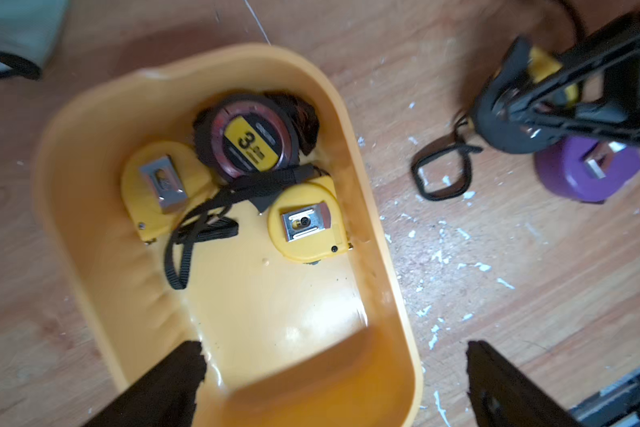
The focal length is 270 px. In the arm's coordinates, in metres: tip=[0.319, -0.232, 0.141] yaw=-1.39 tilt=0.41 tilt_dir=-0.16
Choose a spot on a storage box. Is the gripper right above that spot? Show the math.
Storage box: pixel (86, 259)
Spot straight below the gripper: (307, 262)
Error right in the picture ~ -0.124 m
Error up in the picture ~ 0.018 m
Picture right, in the arm's axes = (cos(yaw), sin(yaw)) = (cos(-1.39), sin(-1.39)) = (0.180, -0.984)
Picture up, in the arm's axes = (-sin(yaw), cos(yaw)) = (0.984, 0.180)
Move = error right * picture right + error up * picture up = -0.124 * (0.180, -0.984) + 0.018 * (0.984, 0.180) = (-0.005, 0.125) m
Target = tip + move = (0.319, -0.232) + (-0.005, 0.125) = (0.314, -0.107) m
Length of the move = sqrt((-0.005)**2 + 0.125**2) = 0.125 m
Lined up (within 0.02 m)? 0.125 >= 0.02, so no
